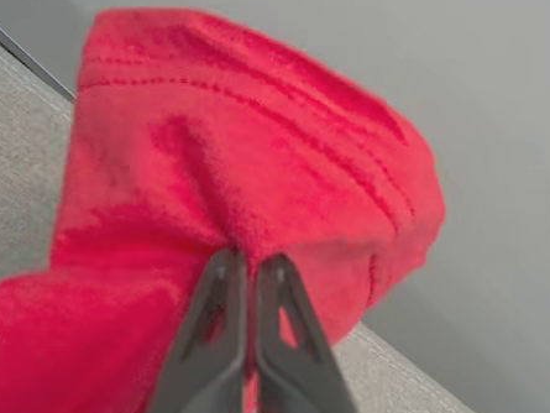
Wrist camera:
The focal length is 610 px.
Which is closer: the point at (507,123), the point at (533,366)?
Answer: the point at (507,123)
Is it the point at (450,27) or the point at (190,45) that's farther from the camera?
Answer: the point at (450,27)
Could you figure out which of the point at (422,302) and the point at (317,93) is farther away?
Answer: the point at (422,302)
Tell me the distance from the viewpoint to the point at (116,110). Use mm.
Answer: 130 millimetres
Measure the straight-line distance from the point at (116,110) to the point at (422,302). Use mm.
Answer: 398 millimetres
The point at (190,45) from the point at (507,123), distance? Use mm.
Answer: 239 millimetres
